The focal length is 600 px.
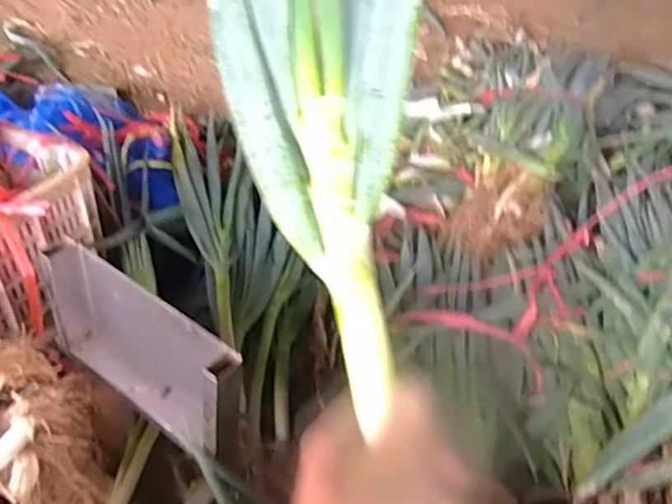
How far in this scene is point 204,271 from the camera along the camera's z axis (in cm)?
106.0

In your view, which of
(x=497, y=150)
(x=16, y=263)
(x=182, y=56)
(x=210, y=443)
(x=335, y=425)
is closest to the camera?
(x=335, y=425)

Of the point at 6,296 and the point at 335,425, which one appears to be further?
the point at 6,296

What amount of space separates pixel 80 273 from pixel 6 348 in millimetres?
118

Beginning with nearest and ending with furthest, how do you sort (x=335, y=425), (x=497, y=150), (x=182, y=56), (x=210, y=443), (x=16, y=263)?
(x=335, y=425), (x=210, y=443), (x=16, y=263), (x=182, y=56), (x=497, y=150)

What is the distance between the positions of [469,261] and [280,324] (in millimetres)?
384

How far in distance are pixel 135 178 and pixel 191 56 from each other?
226mm

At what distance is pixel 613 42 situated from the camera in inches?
40.44

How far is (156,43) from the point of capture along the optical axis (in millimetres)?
957

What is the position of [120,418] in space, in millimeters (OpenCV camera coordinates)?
(-348, 270, 979)

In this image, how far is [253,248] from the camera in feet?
3.47

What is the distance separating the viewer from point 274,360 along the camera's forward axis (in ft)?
3.30

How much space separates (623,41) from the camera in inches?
40.01

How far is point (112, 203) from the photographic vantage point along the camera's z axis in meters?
1.03

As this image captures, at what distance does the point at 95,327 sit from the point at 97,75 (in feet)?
1.23

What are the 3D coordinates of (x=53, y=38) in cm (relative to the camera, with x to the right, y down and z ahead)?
(-37.9, -28.6, 81.5)

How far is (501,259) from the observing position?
1.12m

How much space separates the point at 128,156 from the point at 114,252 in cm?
18.1

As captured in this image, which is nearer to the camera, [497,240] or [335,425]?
[335,425]

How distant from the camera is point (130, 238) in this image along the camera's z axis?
1.08m

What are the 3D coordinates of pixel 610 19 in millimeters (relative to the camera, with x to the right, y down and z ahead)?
(469, -397, 1016)

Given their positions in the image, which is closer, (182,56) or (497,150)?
(182,56)

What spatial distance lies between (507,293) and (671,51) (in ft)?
1.62
